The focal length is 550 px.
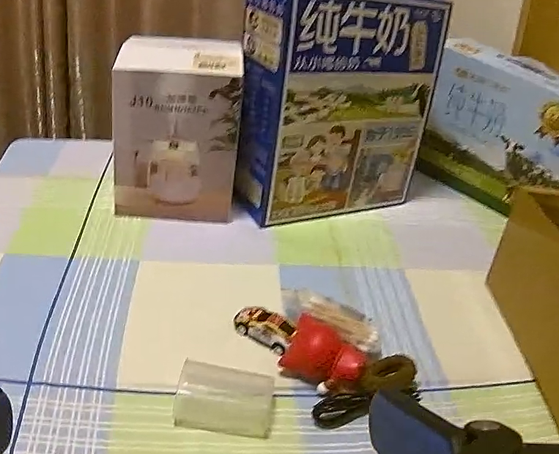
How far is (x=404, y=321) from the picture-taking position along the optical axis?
53.7 cm

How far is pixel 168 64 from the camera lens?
1.766 feet

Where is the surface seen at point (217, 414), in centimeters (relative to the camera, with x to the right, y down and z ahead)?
(-4.5, 14.1, 39.4)

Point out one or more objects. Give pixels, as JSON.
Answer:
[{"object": "clear box", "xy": [224, 397]}]

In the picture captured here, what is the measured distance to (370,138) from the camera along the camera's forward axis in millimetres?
641

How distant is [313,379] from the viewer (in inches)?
17.56

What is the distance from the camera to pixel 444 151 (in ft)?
2.590

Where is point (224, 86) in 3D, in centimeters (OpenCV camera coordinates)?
(-5.3, -14.4, 54.2)

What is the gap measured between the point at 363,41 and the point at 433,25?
10.5 centimetres

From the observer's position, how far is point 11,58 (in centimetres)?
145.4

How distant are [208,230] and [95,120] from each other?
109.5 centimetres

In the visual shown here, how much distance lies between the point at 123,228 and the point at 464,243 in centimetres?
42.4

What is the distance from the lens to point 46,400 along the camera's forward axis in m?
0.386

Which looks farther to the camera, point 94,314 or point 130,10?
point 130,10

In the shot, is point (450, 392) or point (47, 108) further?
point (47, 108)

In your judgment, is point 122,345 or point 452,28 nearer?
point 122,345

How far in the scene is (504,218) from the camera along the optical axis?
751 millimetres

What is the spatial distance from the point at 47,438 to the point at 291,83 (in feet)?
1.323
